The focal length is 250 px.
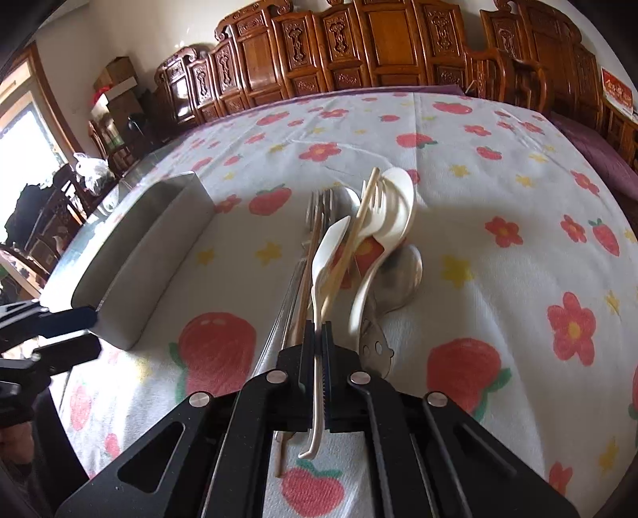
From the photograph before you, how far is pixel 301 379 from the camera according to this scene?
8.1cm

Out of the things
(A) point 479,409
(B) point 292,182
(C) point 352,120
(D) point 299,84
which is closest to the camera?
(A) point 479,409

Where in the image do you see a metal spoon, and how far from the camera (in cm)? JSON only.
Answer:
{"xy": [403, 274], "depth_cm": 14.6}

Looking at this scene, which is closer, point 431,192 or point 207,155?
point 431,192

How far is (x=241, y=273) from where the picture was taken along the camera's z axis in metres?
0.199

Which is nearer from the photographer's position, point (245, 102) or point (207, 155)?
point (207, 155)

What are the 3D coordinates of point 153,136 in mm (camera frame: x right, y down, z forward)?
(-1261, -1018, 1368)

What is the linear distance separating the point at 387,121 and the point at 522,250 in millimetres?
287

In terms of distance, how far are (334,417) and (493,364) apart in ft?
0.342

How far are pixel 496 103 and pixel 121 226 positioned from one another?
0.728 m

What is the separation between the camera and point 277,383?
7.5 cm

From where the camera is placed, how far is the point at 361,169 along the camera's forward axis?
0.250 m

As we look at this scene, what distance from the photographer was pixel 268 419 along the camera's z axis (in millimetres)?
63

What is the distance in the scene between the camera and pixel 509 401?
0.296ft

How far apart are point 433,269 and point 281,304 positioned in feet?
0.355

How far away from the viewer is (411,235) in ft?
0.586

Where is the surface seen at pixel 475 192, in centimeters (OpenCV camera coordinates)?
(15.0, -7.3, 19.0)

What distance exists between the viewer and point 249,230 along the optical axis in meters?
0.232
